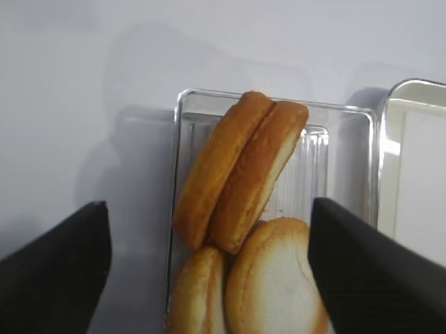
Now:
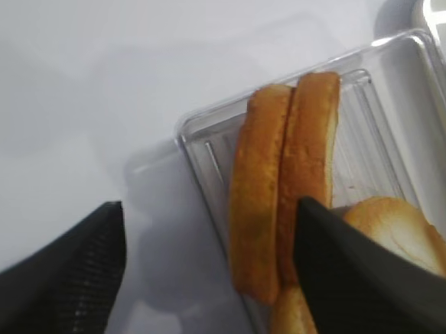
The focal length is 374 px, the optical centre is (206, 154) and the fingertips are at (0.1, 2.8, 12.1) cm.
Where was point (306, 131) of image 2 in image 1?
[273, 129]
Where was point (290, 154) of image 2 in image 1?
[257, 138]
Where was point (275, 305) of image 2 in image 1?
[195, 251]
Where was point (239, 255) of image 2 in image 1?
[190, 192]
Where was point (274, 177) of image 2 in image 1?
[241, 144]
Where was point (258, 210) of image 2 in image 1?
[221, 162]
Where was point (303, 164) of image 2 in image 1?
[262, 148]
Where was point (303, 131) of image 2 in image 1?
[271, 129]
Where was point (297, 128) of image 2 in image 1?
[268, 125]
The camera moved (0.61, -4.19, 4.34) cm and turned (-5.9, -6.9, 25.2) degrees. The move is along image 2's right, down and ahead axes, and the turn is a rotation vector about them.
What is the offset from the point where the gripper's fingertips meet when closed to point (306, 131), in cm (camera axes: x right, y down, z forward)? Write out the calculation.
Match in image 1: (273, 129)
Lens distortion: small
Corrected for the turn = (273, 129) rotated by (5.9, 6.9, -25.2) degrees = (294, 52)
Shift in y = 52 - 131 = -79 px
Pixels from centre = 52 - 154 = -102 px
Depth = (focal length · move down - pixels from centre · move ahead) / shift = (374 · (-4.19) - (-102) · 4.34) / (-79) = (-1567.06 - (-442.68)) / (-79) = -1124.38 / (-79) = 14.2 cm
Right of the camera = (x - centre x) · depth / focal length = (306 - 206) · 14.2 / 374 = 3.8 cm
Down from the camera = (y - centre y) · depth / focal length = (131 - 154) · 14.2 / 374 = -0.9 cm
From the fingertips = (right, down, depth) - fingertips = (3.8, -0.9, 14.2) - (0.1, 2.8, 12.1) = (3.7, -3.7, 2.1) cm
Would closing now pinch that exact spot? no
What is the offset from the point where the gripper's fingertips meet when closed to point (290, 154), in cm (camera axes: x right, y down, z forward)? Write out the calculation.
Match in image 1: (257, 138)
Lens distortion: small
Corrected for the turn = (257, 138) rotated by (5.9, 6.9, -25.2) degrees = (283, 69)
Shift in y = 69 - 154 = -85 px
Pixels from centre = 69 - 154 = -85 px
Depth = (focal length · move down - pixels from centre · move ahead) / shift = (374 · (-4.19) - (-85) · 4.34) / (-85) = (-1567.06 - (-368.9)) / (-85) = -1198.16 / (-85) = 14.1 cm
Right of the camera = (x - centre x) · depth / focal length = (290 - 206) · 14.1 / 374 = 3.2 cm
Down from the camera = (y - centre y) · depth / focal length = (154 - 154) · 14.1 / 374 = 0.0 cm
From the fingertips = (right, down, depth) - fingertips = (3.2, 0.0, 14.1) - (0.1, 2.8, 12.1) = (3.1, -2.8, 2.0) cm
Would closing now pinch that exact spot? no
